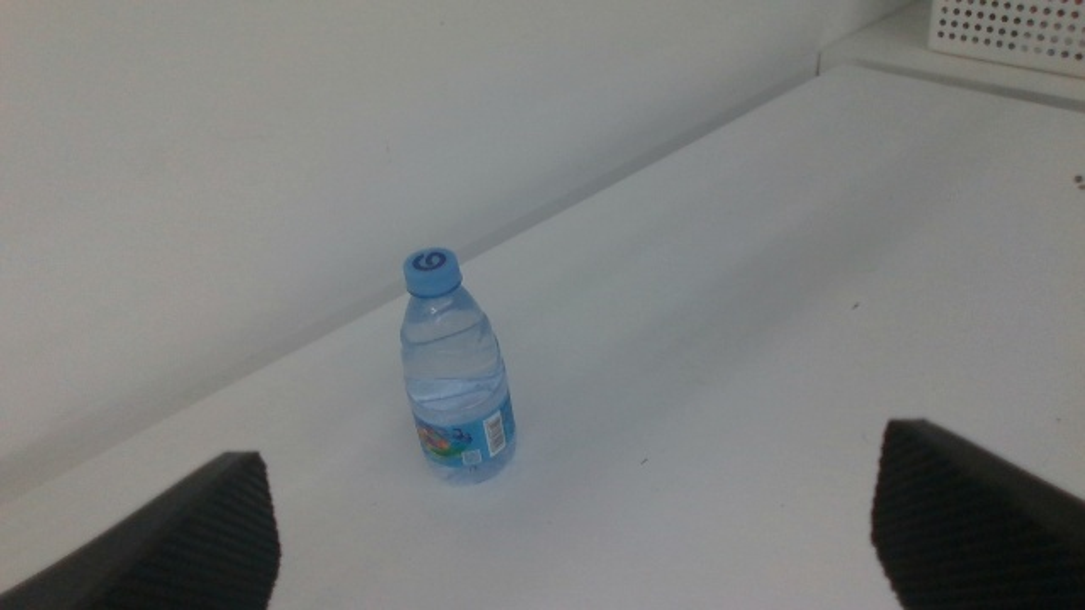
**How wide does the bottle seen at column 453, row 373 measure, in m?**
0.06 m.

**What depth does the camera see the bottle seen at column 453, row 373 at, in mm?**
459 mm.

